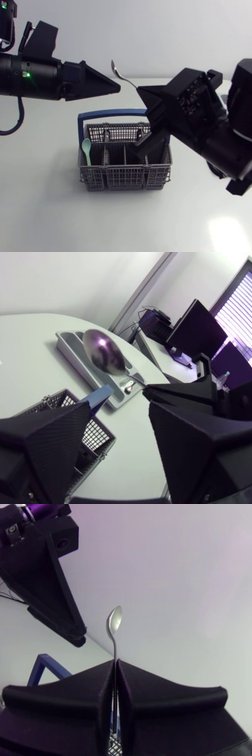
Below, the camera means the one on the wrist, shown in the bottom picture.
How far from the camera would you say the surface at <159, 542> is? around 70.5 cm
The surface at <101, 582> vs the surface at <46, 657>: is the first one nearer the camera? nope
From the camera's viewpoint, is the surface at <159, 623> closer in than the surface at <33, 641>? nope
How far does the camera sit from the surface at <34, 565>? around 10.6 cm
